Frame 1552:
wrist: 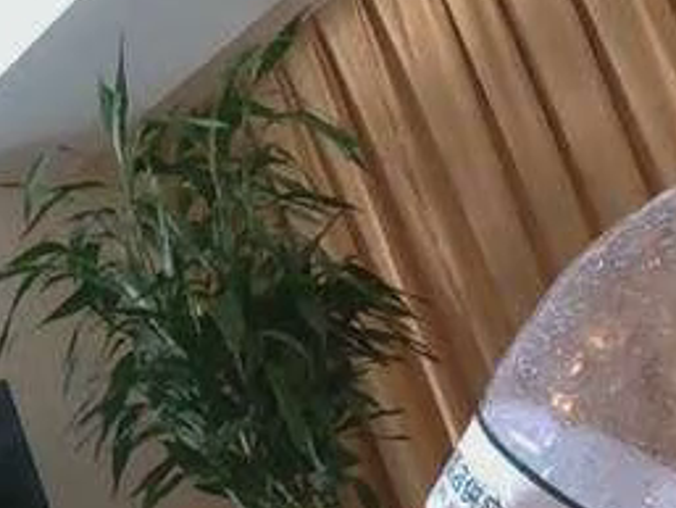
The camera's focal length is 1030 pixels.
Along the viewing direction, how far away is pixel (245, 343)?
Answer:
2.07 m
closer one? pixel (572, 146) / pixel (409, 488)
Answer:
pixel (572, 146)
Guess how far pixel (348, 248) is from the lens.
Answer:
2.83 m
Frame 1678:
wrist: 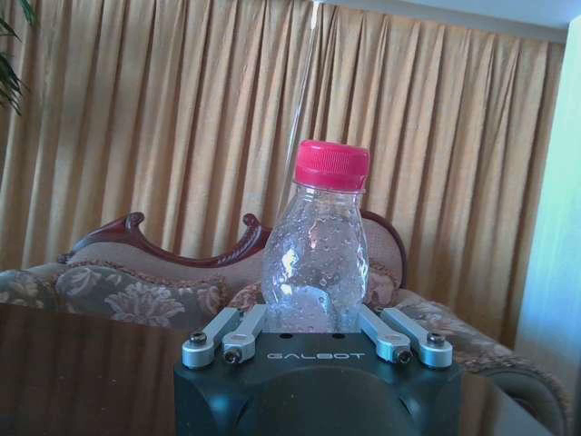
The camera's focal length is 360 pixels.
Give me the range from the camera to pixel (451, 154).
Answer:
2.31 m
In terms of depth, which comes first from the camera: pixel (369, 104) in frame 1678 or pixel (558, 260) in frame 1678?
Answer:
pixel (558, 260) in frame 1678
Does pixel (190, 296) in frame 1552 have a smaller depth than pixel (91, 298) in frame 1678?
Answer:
no
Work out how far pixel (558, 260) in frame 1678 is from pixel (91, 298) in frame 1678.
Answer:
2.13 m
